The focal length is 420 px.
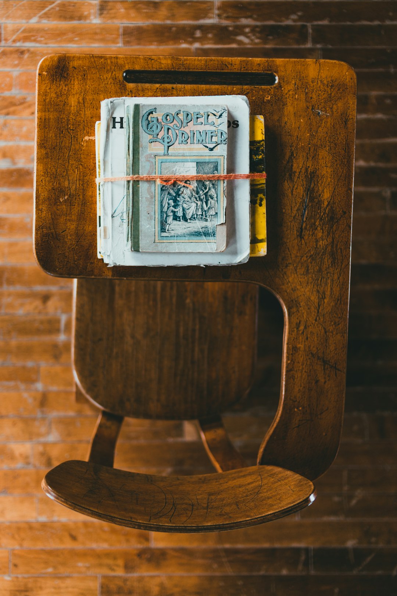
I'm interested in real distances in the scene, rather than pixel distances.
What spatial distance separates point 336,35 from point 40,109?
1.05m

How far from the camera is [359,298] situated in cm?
134

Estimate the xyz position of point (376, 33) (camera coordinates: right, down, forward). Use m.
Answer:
(0.56, -0.83, 1.33)

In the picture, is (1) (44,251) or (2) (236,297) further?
(2) (236,297)

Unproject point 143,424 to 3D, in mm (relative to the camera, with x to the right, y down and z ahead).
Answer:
(-175, 398, 1330)

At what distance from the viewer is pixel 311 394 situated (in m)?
0.77

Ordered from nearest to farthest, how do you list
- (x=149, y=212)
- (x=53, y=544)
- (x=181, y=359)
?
(x=149, y=212) → (x=181, y=359) → (x=53, y=544)

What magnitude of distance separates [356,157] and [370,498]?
1.08 m

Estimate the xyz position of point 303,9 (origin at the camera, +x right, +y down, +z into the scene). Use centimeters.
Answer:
(33, -91, 132)

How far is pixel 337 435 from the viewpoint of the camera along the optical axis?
78 centimetres

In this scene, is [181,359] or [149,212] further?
[181,359]

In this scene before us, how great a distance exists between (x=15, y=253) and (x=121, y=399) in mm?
627

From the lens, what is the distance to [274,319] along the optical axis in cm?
133

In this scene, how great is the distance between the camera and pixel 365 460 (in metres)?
1.34

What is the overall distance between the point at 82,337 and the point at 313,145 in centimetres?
66

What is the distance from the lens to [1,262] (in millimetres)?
1314

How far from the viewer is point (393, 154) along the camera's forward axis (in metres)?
1.32

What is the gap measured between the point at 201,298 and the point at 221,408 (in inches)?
10.7

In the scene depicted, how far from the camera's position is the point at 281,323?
1.33m

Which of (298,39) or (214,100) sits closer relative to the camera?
(214,100)

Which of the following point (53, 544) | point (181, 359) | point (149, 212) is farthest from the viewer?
point (53, 544)

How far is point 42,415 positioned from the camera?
1.32m

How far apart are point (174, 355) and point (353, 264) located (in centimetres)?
68
